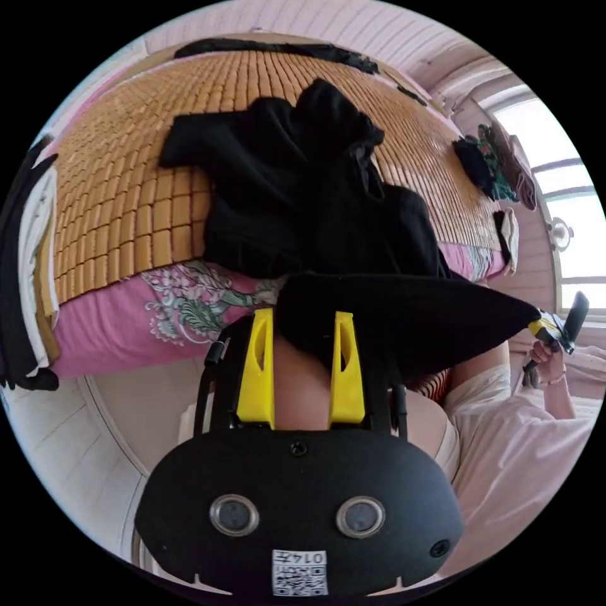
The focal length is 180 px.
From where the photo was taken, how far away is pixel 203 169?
0.17 meters

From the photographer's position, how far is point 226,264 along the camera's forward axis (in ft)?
0.60

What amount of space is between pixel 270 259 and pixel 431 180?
1.705 feet

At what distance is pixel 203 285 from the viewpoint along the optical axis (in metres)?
0.19

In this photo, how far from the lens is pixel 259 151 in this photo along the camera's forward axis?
0.591ft

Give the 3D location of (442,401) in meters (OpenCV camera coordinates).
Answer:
(0.403, 0.271, 0.386)

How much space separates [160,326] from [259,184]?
0.21m

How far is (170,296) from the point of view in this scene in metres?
0.17

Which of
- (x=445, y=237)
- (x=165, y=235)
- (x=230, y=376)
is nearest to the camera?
(x=230, y=376)

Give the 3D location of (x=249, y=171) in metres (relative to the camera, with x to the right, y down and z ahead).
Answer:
(-0.066, -0.165, 0.170)

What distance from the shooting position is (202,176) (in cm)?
17.5

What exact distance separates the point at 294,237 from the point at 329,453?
0.640ft

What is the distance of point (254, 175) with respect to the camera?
0.17 meters

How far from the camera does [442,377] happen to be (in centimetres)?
38.8

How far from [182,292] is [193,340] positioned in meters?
0.06

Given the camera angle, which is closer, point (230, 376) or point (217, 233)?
point (230, 376)

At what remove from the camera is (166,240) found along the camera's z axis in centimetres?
16.5

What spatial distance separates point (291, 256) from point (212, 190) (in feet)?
0.46

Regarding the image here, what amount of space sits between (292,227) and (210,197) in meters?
0.12

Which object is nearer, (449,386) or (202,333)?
(202,333)

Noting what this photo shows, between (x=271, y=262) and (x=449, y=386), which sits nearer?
(x=271, y=262)

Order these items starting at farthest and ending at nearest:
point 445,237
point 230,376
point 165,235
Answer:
point 445,237, point 165,235, point 230,376

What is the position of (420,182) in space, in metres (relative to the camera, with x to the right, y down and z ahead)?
(0.289, -0.314, 0.319)
